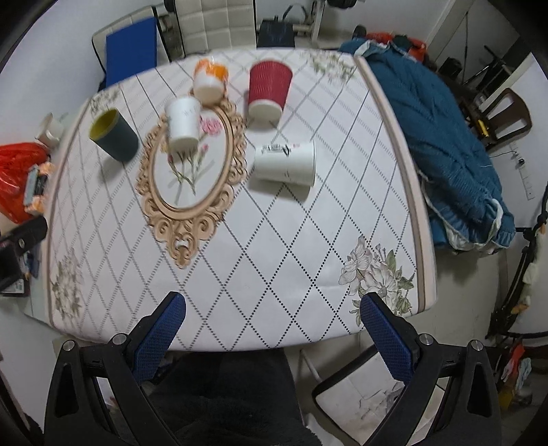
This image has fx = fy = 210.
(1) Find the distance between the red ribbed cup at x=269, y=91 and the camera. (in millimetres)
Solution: About 311 millimetres
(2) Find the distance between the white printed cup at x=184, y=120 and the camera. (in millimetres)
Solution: About 301 millimetres
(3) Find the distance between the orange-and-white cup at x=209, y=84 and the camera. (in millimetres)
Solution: About 316 millimetres
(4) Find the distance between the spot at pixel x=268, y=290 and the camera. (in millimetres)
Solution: About 313 millimetres
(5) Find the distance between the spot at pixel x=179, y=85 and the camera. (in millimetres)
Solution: About 386 millimetres
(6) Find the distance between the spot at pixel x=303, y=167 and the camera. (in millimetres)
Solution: About 286 millimetres
